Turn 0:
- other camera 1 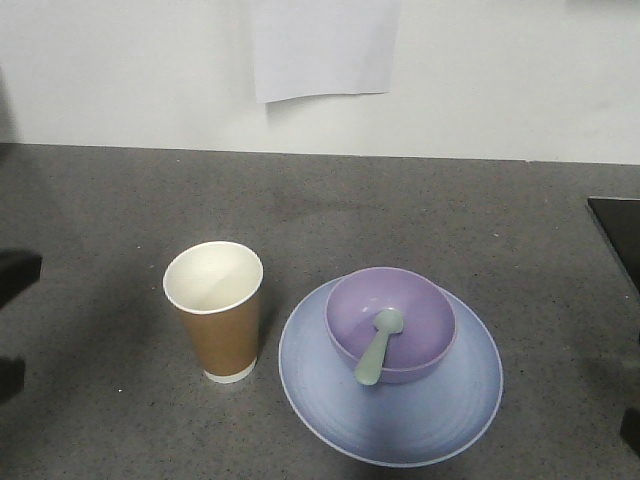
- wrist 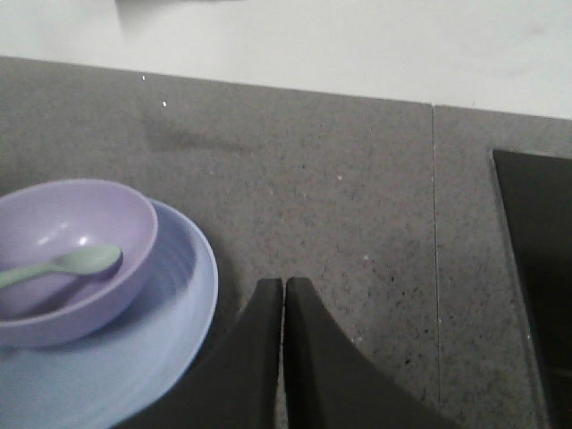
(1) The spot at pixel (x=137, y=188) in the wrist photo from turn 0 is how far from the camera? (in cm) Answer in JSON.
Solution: {"result_cm": 41.7}
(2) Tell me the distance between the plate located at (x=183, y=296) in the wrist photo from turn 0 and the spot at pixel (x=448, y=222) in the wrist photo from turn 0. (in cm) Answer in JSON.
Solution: {"result_cm": 22.7}
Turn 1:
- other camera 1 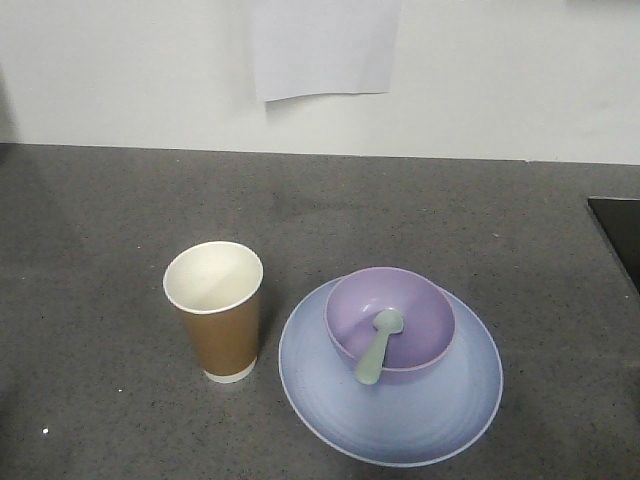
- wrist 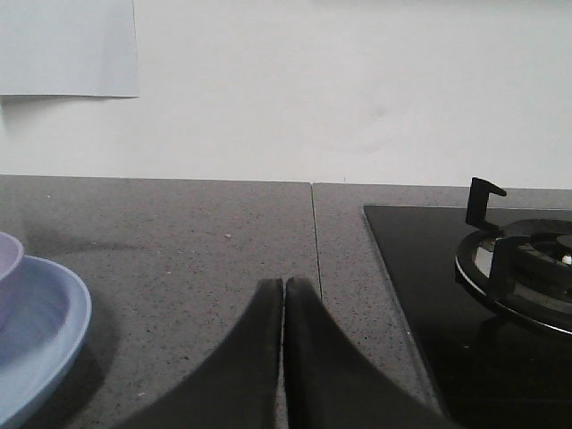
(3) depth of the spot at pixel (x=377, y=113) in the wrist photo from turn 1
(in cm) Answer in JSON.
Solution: {"result_cm": 58.9}
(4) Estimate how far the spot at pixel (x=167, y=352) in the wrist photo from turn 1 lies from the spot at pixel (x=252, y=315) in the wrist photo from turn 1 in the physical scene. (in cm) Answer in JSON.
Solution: {"result_cm": 21.2}
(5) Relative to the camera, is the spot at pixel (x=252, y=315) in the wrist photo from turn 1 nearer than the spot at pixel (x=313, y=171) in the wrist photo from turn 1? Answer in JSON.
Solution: {"result": true}
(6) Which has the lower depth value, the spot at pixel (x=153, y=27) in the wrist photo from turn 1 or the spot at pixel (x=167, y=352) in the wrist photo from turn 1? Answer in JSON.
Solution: {"result": "spot at pixel (x=167, y=352) in the wrist photo from turn 1"}
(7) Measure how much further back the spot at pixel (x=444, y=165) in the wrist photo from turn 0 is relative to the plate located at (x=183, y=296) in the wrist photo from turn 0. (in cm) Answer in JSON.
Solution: {"result_cm": 14.7}
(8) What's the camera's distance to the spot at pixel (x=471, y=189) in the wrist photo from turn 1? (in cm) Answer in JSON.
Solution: {"result_cm": 42.7}
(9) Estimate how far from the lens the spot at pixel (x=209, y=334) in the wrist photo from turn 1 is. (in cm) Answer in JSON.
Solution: {"result_cm": 29.9}
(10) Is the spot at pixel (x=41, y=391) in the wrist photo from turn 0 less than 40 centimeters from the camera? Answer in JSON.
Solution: {"result": true}
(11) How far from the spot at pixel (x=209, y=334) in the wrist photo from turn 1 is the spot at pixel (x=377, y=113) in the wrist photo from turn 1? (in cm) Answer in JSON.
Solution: {"result_cm": 39.4}
